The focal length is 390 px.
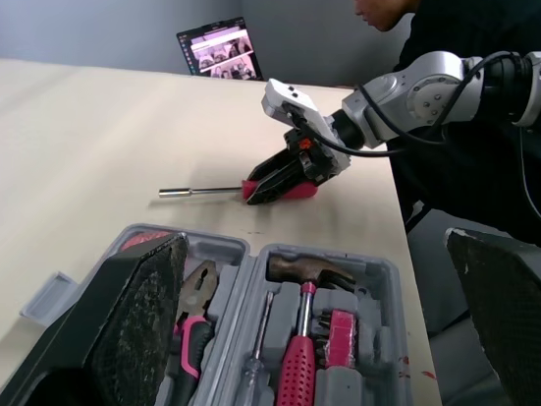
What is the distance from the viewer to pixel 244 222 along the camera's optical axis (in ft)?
1.304

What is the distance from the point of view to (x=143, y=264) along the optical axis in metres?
0.075

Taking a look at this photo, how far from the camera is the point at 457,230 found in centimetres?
10.0

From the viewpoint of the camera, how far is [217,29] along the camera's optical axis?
3.561 ft

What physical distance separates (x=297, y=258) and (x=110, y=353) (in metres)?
0.275

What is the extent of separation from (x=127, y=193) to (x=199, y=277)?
18.1 centimetres

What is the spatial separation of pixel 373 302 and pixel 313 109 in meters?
0.178

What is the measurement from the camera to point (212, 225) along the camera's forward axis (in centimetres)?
39.3

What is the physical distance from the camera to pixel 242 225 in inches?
15.47

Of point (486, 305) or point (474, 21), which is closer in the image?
point (486, 305)

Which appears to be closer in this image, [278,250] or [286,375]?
[286,375]

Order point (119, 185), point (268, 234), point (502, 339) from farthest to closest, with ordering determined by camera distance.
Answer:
point (119, 185) > point (268, 234) > point (502, 339)

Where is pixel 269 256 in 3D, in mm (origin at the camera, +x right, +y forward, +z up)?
(0, 334, -46)

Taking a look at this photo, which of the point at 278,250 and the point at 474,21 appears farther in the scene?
the point at 474,21

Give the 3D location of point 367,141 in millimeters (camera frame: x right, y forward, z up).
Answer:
(98, 385, 62)

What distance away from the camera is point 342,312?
0.285 metres

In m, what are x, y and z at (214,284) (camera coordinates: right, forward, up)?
(-0.043, 0.306, -0.065)

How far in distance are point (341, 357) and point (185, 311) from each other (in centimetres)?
11.6

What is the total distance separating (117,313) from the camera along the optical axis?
0.063 metres

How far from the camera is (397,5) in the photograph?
846 mm

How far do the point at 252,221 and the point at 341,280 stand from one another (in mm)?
126

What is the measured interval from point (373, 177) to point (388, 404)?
11.32 inches

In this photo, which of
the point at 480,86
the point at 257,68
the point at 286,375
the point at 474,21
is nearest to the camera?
the point at 286,375
